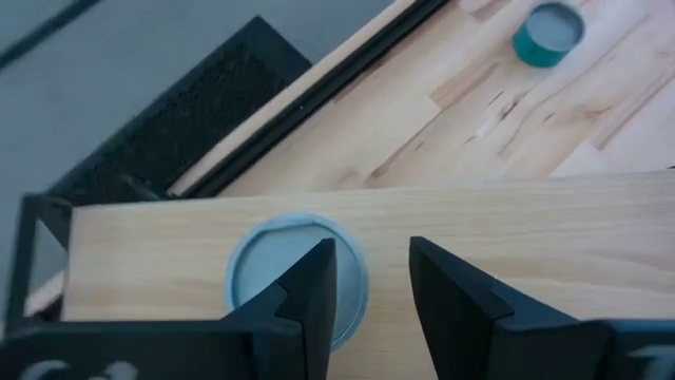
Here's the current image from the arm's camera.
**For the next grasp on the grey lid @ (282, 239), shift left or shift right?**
left

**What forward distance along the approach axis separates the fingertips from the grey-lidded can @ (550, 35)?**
32 centimetres

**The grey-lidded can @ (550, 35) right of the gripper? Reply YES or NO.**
YES

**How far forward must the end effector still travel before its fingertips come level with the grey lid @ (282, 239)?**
4 centimetres

